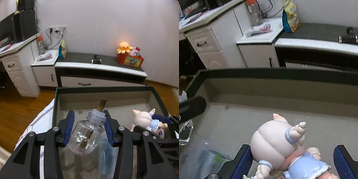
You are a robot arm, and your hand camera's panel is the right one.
**How much distance separates the camera from the box at pixel x=295, y=72?
Options: 89 mm | 180 mm**
180 mm

**Which is the far one, point x=343, y=92 or point x=299, y=130?
Options: point x=299, y=130 | point x=343, y=92**
point x=343, y=92

**Please report the distance between the lens and the doll at pixel x=285, y=154.
Options: 56 mm | 34 mm | 94 mm**
94 mm

**Tell me how much more distant point x=207, y=62 is than point x=266, y=137.
Options: 1042 mm | 1595 mm | 681 mm**
1042 mm

